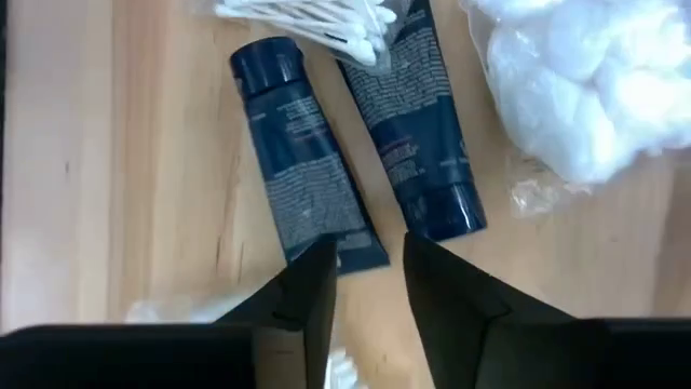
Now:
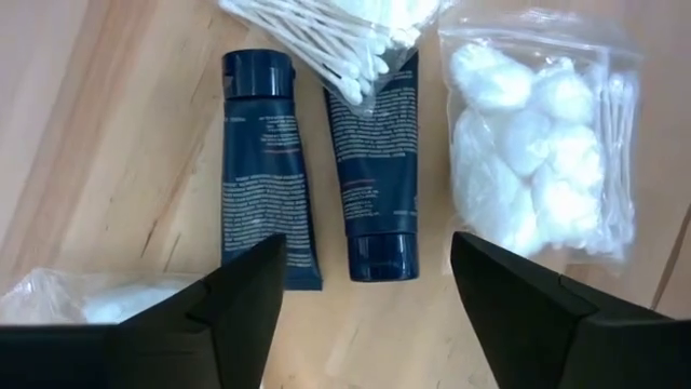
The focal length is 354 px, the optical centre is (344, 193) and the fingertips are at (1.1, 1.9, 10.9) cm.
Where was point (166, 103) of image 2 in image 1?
[198, 125]
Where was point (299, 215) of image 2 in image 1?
[346, 195]
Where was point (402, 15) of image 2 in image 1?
out of view
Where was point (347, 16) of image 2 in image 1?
out of view
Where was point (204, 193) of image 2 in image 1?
[253, 200]
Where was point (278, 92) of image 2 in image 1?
[290, 77]
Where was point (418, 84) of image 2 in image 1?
[434, 21]
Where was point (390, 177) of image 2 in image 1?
[427, 129]
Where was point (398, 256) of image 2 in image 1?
[458, 209]
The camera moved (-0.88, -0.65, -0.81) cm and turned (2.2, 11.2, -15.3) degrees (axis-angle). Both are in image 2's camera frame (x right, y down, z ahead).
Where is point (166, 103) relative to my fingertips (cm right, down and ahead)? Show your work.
Match in image 1: (198, 125)
Lens distortion: small
Corrected for the turn = (198, 125) rotated by (-2.2, -11.2, 15.3) degrees = (136, 84)
Parallax in x = 136 - 166 = -30 px
Pixels from centre = 136 - 344 = -208 px
Depth = (focal length × move right - pixels from centre × move ahead) / parallax = (354 × (-0.88) - (-208) × (-0.81)) / (-30) = (-311.52 - 168.48) / (-30) = -480 / (-30) = 16.0 cm
Right of the camera = (x - centre x) × depth / focal length = (166 - 344) × 16.0 / 354 = -8.0 cm
Down from the camera = (y - centre y) × depth / focal length = (103 - 193) × 16.0 / 354 = -4.1 cm
From the fingertips = (right, down, depth) - fingertips = (-8.0, -4.1, 16.0) - (1.1, 1.9, 10.9) = (-9.1, -6.0, 5.1) cm
Would closing now pinch that exact spot? no
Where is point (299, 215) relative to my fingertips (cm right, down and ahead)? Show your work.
Match in image 1: (346, 195)
Lens distortion: small
Corrected for the turn = (346, 195) rotated by (-2.2, -11.2, 15.3) degrees = (274, 200)
Parallax in x = 274 - 299 = -25 px
Pixels from centre = 274 - 344 = -70 px
Depth = (focal length × move right - pixels from centre × move ahead) / parallax = (354 × (-0.88) - (-70) × (-0.81)) / (-25) = (-311.52 - 56.7) / (-25) = -368.22 / (-25) = 14.7 cm
Right of the camera = (x - centre x) × depth / focal length = (299 - 344) × 14.7 / 354 = -1.9 cm
Down from the camera = (y - centre y) × depth / focal length = (215 - 193) × 14.7 / 354 = 0.9 cm
From the fingertips = (right, down, depth) - fingertips = (-1.9, 0.9, 14.7) - (1.1, 1.9, 10.9) = (-3.0, -1.0, 3.8) cm
Would closing now pinch that exact spot? no
